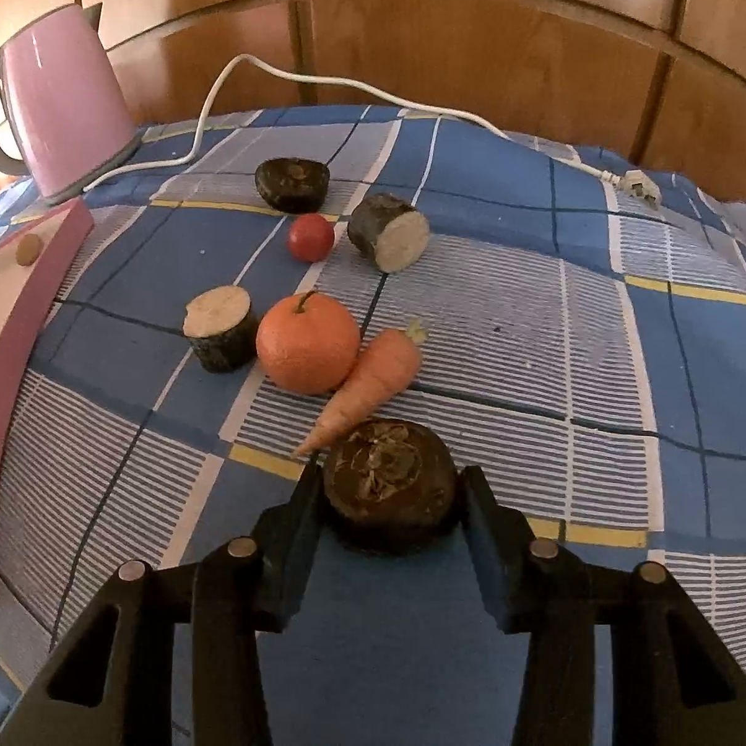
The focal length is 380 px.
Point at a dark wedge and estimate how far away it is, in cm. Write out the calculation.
Position in the image: (391, 478)
Opposite edges: (324, 486), (457, 486)
Span in the image = 457 − 324 = 133 px
Actual span ≈ 3.9 cm
Distance = focal length × actual span ÷ span in the image = 380 × 3.9 ÷ 133 = 11.1 cm
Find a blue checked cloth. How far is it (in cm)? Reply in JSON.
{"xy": [652, 381], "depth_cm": 15.6}
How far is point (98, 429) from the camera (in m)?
0.135
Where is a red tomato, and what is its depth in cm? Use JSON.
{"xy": [312, 236], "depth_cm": 18.6}
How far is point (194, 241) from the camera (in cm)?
21.1
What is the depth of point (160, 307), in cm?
17.9
